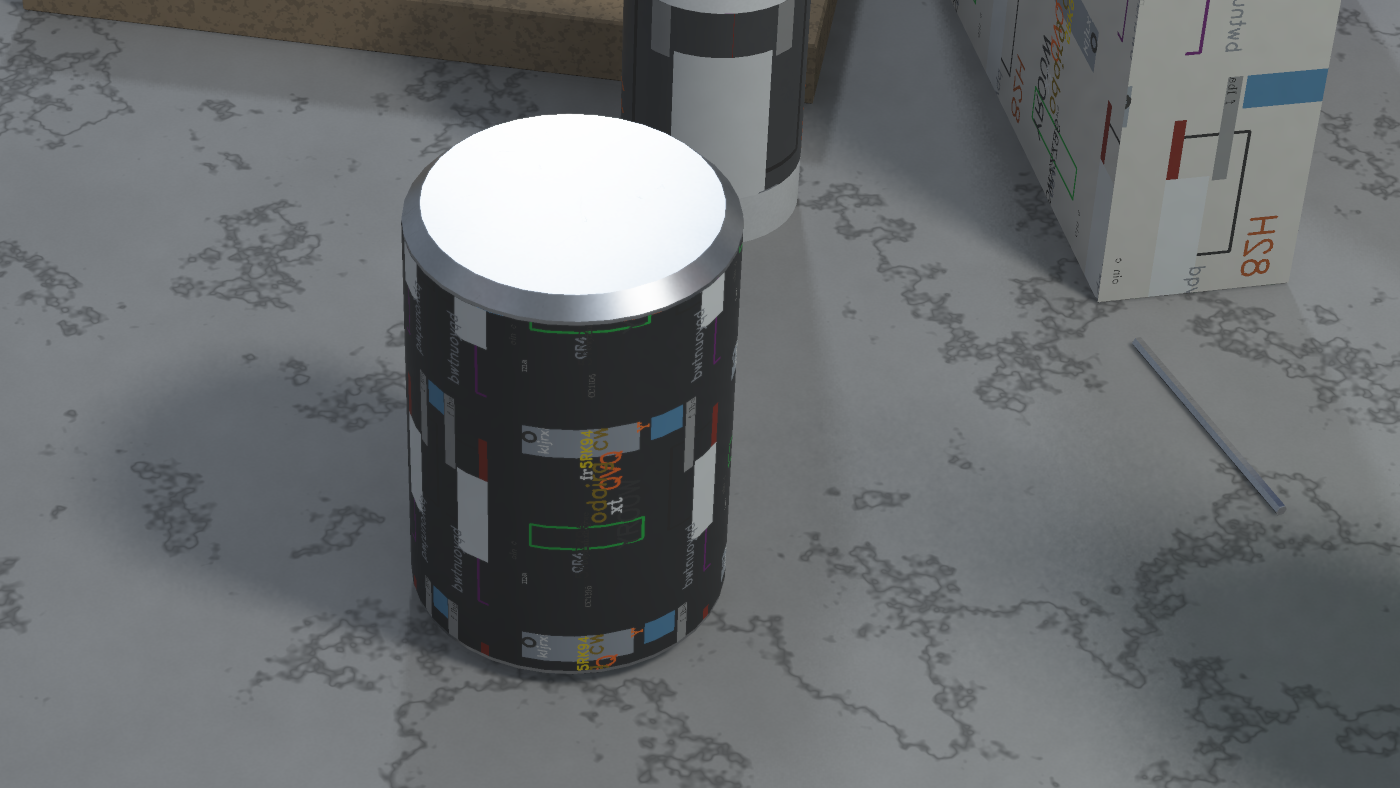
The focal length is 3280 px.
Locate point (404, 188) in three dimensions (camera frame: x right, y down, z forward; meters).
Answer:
(-0.081, -0.056, 0.897)

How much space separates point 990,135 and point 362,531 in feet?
0.781

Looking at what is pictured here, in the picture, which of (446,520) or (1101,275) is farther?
(1101,275)

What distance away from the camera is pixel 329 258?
0.871m

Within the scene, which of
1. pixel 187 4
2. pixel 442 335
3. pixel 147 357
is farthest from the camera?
pixel 187 4

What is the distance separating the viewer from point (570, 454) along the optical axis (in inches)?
27.77

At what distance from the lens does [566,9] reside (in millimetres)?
931

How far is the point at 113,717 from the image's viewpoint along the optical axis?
0.737 m

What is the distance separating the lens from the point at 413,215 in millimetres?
705

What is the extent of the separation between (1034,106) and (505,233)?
0.250 meters

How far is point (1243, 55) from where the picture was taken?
82.4cm

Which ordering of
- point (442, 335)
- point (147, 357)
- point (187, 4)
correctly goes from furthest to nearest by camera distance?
1. point (187, 4)
2. point (147, 357)
3. point (442, 335)

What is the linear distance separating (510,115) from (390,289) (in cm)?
8.6

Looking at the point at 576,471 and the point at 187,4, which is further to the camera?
the point at 187,4

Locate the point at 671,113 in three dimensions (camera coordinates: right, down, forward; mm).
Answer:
(-7, -73, 857)

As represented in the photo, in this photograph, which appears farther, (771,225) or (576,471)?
(771,225)

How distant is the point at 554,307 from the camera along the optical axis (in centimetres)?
68.3

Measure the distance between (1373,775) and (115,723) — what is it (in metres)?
0.282

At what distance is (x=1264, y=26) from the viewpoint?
2.690 feet

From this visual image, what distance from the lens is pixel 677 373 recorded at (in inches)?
27.64

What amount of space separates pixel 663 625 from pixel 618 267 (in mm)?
98

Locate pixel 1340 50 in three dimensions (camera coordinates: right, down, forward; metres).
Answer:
(0.188, -0.101, 0.966)

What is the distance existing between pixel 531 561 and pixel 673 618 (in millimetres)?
41
